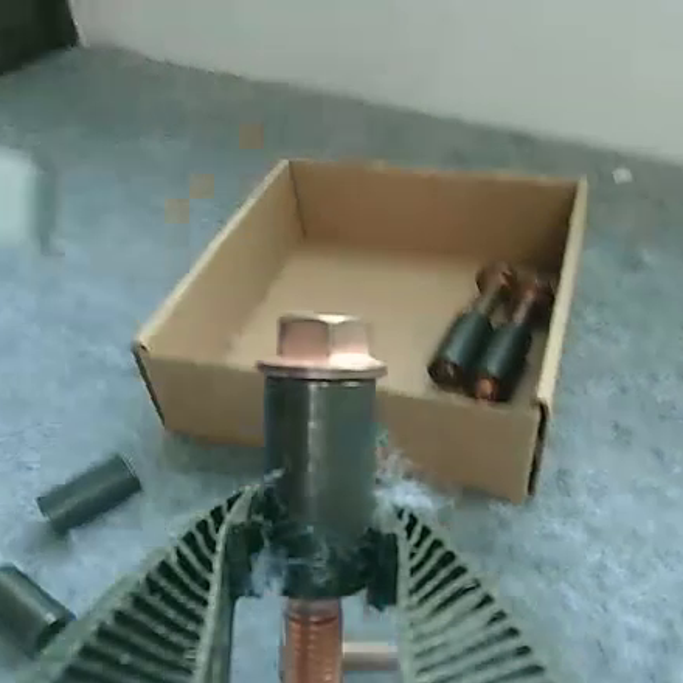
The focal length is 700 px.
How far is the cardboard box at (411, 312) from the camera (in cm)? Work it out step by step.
True span ≈ 15.2 cm
Endpoints: (191, 269), (562, 343)
Span in the image = √((562 - 191)² + (343 - 269)²) = 378 px
Distance from the camera = focal length · true span / span in the image = 700 · 15.2 / 378 = 28.1 cm
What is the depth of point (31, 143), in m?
0.527
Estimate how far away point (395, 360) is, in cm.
31.3
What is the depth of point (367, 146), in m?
0.477
